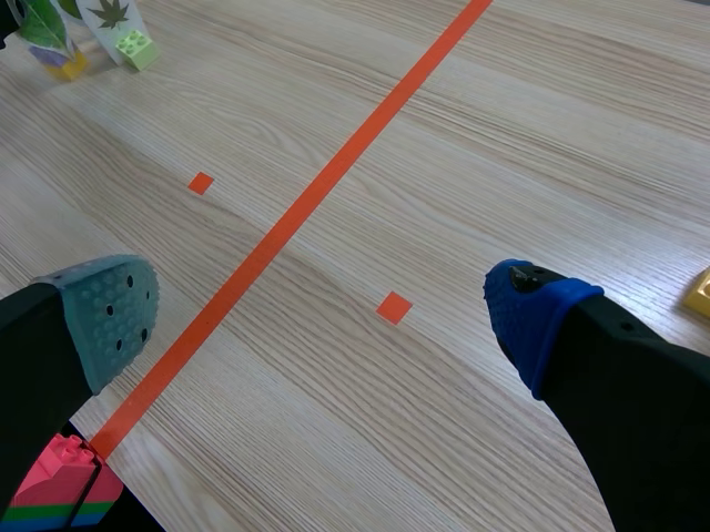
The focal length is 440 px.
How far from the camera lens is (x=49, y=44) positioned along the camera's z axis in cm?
43.9

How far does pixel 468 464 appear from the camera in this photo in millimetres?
268

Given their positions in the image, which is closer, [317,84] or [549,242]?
[549,242]

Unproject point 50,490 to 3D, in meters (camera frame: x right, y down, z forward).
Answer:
(-0.203, 0.148, 0.280)

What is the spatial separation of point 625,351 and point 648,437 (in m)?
0.013

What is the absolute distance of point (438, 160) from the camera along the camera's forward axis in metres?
0.369

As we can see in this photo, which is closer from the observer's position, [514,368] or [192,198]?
[514,368]

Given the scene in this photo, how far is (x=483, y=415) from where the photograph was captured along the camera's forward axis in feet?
0.915

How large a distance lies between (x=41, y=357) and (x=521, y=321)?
9.8cm

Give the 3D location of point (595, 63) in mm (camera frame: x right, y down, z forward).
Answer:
(211, -181, 386)

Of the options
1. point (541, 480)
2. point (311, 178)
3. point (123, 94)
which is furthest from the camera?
point (123, 94)

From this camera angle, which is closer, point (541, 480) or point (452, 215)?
point (541, 480)

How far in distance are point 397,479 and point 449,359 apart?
84mm

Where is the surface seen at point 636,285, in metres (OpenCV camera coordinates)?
(0.191, 0.015, 0.298)

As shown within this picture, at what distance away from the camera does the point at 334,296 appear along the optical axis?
1.088 ft

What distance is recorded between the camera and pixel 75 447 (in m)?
0.302

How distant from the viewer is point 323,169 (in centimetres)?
38.5

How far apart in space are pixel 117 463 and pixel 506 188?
0.356m

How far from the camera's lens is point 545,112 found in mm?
372

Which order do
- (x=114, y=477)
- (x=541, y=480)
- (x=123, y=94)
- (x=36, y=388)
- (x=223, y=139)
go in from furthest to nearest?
(x=123, y=94)
(x=223, y=139)
(x=114, y=477)
(x=541, y=480)
(x=36, y=388)

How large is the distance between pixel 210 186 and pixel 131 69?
0.718ft

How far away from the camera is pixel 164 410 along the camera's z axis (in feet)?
1.031

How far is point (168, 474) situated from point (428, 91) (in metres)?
0.380
